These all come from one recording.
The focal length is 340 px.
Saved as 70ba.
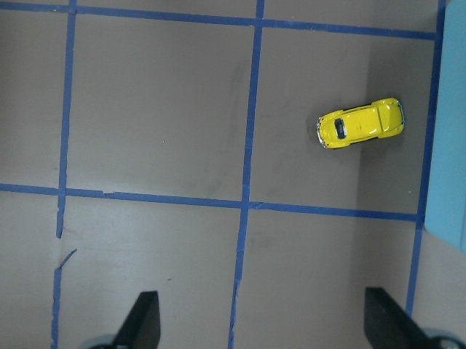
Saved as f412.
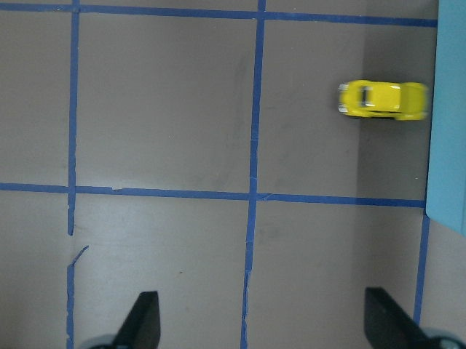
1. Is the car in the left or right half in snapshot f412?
right
